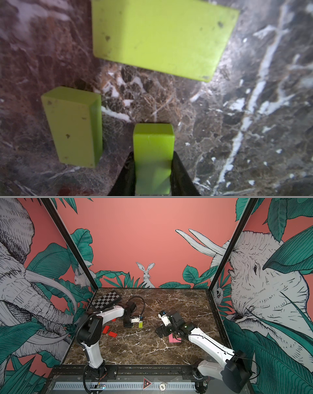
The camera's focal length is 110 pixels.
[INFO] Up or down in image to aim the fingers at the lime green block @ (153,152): up
